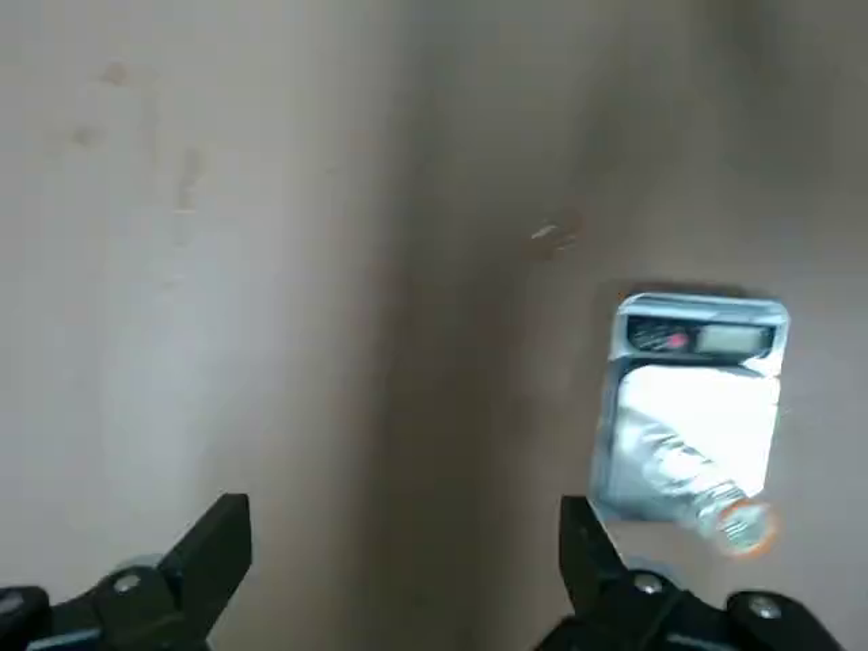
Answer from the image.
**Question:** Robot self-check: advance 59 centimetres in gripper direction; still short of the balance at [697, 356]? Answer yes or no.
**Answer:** No

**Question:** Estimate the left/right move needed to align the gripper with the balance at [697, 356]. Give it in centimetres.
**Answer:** Right 22.9 centimetres

